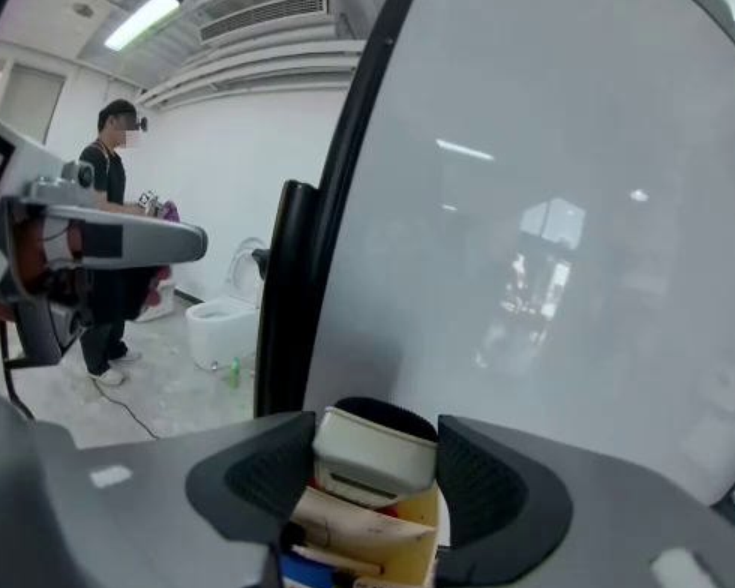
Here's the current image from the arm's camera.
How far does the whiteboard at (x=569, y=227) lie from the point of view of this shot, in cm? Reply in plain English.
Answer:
The depth is 10.7 centimetres.
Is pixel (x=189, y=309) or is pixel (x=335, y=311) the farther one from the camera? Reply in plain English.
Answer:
My answer is pixel (x=189, y=309).
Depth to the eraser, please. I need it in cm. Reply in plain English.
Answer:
Roughly 7.8 centimetres.
